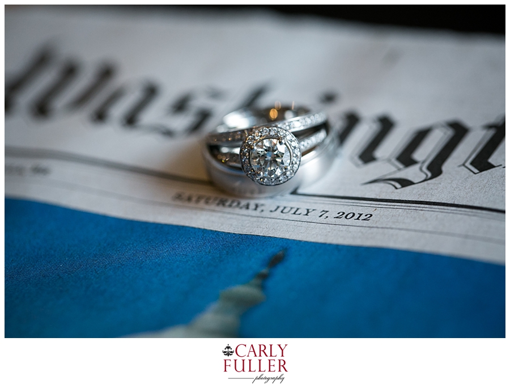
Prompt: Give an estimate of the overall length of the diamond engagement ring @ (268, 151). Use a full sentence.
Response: The longest visible dimension of the diamond engagement ring @ (268, 151) is 2 centimeters.

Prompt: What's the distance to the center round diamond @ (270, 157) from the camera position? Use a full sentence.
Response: The distance between the lens and the center round diamond @ (270, 157) is 11 centimeters.

